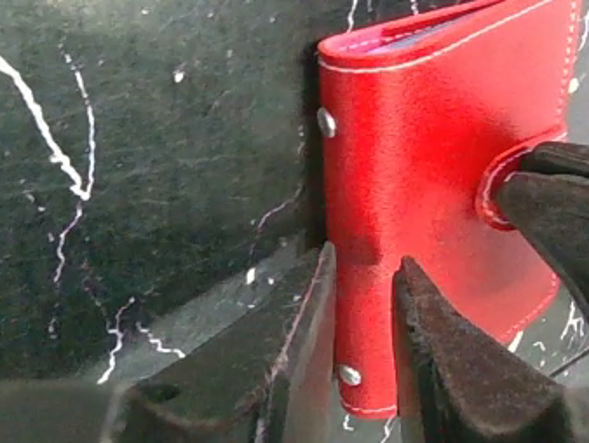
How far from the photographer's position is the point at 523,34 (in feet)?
0.487

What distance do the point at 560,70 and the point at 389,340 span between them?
0.081 m

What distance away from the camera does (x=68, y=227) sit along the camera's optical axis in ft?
0.408

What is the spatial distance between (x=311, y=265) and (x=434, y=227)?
0.039m

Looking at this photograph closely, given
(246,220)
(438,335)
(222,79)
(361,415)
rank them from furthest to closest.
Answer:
(361,415), (246,220), (222,79), (438,335)

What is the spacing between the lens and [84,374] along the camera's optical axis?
0.467ft

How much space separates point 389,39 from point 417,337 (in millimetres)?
70

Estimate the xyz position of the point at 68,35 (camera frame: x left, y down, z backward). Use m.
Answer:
(0.035, -0.029, -0.108)

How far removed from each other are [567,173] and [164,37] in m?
0.100

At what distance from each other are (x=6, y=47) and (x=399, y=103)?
0.230ft

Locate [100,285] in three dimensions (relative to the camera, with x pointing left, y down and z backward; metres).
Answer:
(0.036, 0.012, -0.134)

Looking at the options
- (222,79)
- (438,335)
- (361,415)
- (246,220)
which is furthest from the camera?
(361,415)

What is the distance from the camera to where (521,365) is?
84 millimetres

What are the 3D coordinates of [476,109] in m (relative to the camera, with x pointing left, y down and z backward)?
(-0.041, -0.025, -0.149)

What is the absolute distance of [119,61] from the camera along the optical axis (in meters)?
0.115

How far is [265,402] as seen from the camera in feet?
0.240

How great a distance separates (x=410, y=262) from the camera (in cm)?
13.4

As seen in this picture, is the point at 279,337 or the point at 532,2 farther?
the point at 532,2

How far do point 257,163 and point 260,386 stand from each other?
71mm

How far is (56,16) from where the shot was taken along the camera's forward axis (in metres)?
0.106

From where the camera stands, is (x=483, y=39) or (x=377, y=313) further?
(x=377, y=313)

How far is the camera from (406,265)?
0.435 ft
